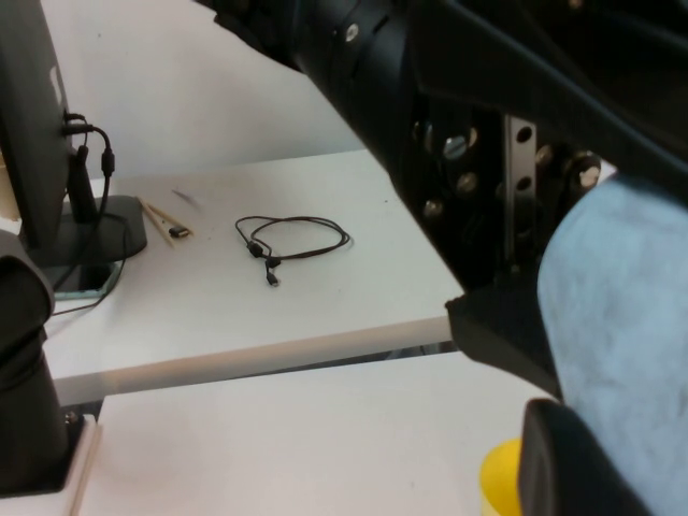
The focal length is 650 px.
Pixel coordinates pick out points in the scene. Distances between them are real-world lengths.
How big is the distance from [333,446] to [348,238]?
420mm

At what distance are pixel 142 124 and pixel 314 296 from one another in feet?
2.286

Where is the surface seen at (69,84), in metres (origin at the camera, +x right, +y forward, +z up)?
(-0.503, 1.214, 0.346)

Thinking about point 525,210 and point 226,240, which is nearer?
point 525,210

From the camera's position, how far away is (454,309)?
0.638 feet

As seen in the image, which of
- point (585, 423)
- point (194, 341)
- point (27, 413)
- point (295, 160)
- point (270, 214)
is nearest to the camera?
point (585, 423)

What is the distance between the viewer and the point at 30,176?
0.691 m

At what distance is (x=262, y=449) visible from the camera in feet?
1.745

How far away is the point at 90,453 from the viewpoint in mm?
536

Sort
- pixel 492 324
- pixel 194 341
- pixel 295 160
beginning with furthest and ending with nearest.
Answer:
1. pixel 295 160
2. pixel 194 341
3. pixel 492 324

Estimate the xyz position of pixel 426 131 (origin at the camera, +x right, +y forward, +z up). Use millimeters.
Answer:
(24, 187, 40)

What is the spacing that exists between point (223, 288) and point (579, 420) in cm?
71.6

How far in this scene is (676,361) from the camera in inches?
3.78

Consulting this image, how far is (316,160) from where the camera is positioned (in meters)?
1.224

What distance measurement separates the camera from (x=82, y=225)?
97.8 cm

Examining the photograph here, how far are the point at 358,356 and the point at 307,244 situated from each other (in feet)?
0.771

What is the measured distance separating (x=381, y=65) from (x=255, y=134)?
3.876 ft

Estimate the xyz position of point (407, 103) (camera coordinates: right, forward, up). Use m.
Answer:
(0.018, 0.181, 0.047)

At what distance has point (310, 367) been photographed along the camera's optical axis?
0.709 m

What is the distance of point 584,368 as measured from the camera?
0.117 meters

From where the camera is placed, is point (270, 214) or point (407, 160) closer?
point (407, 160)

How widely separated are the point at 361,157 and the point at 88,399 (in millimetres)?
711
